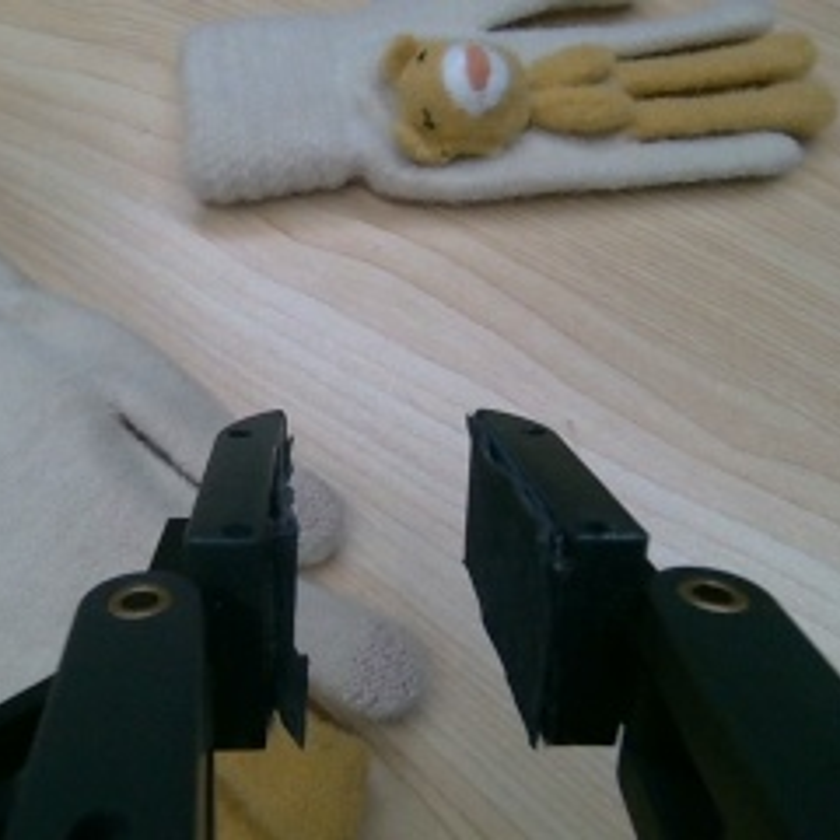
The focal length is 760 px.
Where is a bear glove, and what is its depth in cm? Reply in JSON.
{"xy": [292, 113], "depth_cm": 22.4}
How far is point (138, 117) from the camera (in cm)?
25.1
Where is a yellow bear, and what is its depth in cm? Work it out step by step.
Location: (470, 96)
Edges: (397, 99), (831, 99)
Apparent size = 831 - 397 = 434 px
Real size ≈ 13.2 cm
Depth = focal length * real size / apparent size = 760 * 13.2 / 434 = 23.1 cm
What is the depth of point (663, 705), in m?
0.068
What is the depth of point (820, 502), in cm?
18.6
